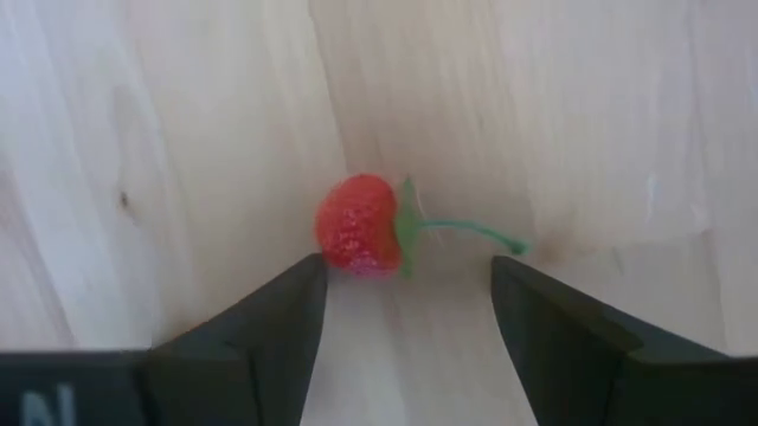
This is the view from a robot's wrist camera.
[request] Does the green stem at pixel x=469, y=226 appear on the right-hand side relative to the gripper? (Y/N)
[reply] Y
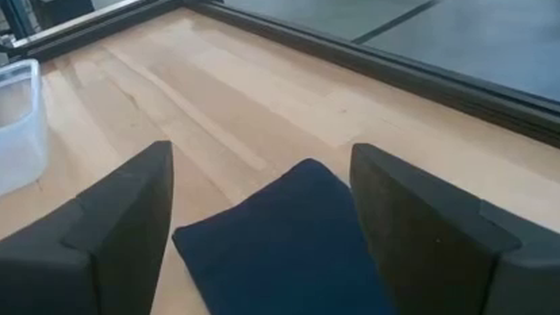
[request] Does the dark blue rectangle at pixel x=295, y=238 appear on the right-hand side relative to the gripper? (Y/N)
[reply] Y
